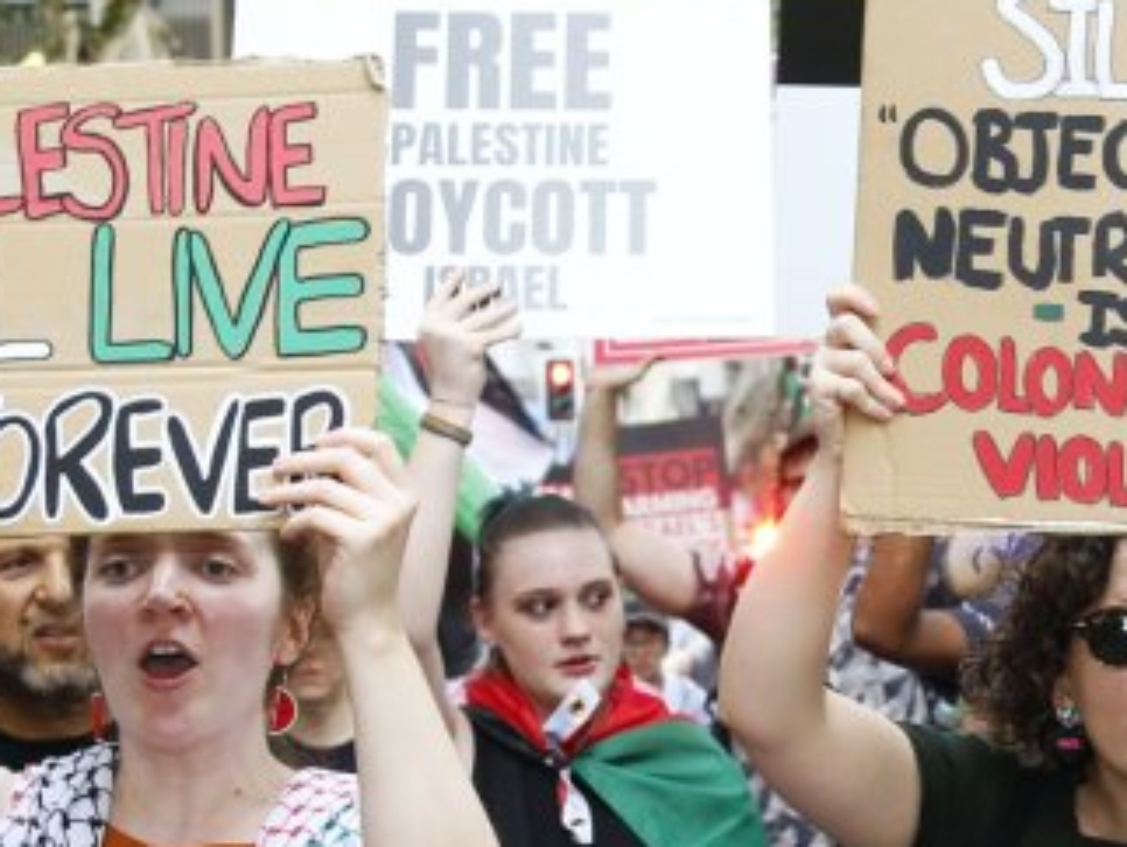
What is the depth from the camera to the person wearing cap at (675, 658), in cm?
935.9
